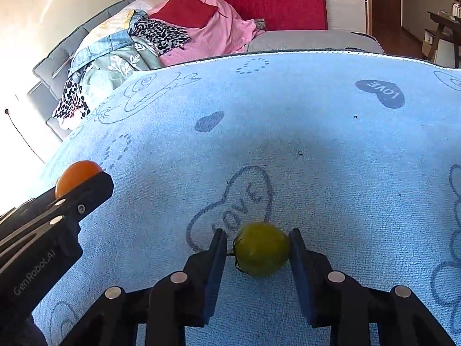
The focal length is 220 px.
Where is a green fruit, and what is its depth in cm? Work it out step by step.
Location: (262, 254)
Edge pixels: (235, 237), (286, 262)
Size in pixels = sqrt((286 - 235)**2 + (262 - 237)**2) = 57 px
True size ~ 3.0 cm
Depth = focal length * true size / size in pixels = 220 * 3.0 / 57 = 11.6 cm
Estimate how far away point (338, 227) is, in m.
0.140
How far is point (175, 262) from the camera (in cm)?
14.3
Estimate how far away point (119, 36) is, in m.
0.805
